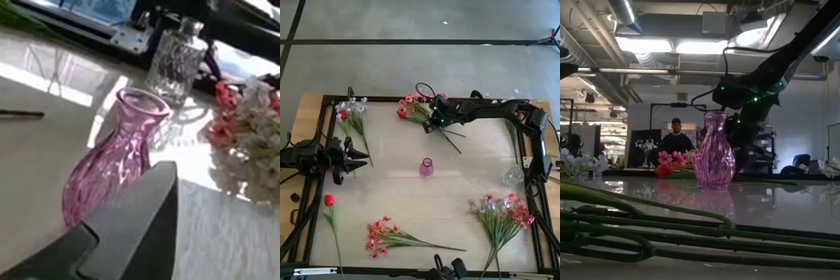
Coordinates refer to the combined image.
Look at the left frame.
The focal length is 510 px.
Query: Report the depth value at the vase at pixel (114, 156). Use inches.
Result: 15.0
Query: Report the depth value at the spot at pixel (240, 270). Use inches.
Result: 16.5
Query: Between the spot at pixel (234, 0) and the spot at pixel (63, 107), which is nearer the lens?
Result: spot at pixel (63, 107)
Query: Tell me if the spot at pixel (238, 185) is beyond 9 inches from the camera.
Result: Yes
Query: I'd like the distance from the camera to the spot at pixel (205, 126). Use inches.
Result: 26.3
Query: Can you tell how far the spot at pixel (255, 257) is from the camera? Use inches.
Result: 17.5
